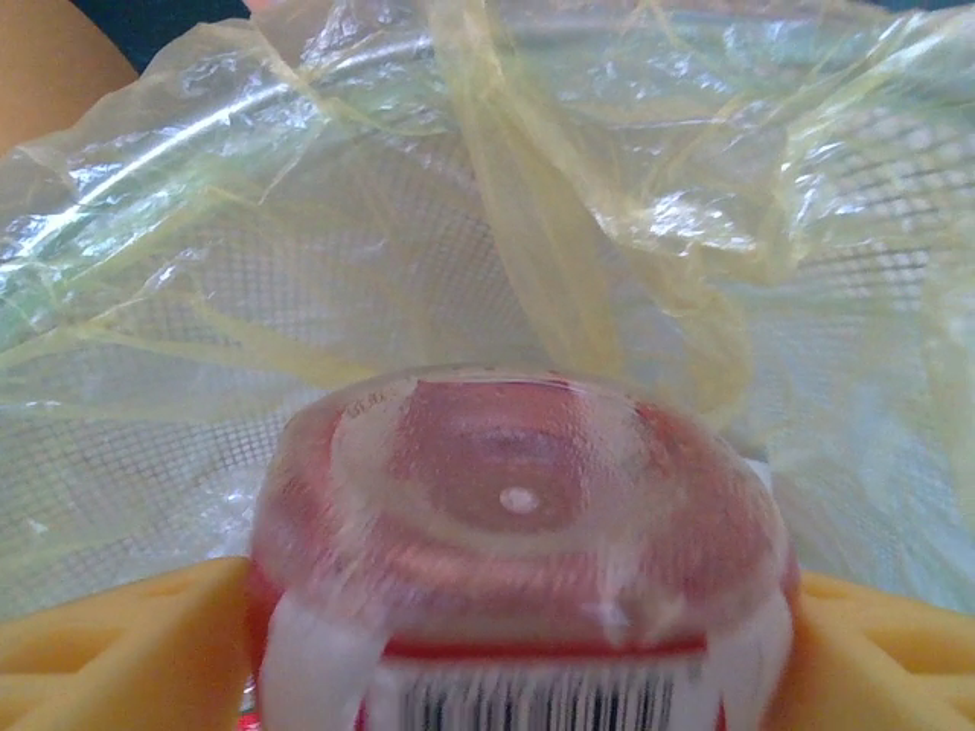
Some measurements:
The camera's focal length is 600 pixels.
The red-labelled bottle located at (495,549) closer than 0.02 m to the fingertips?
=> No.
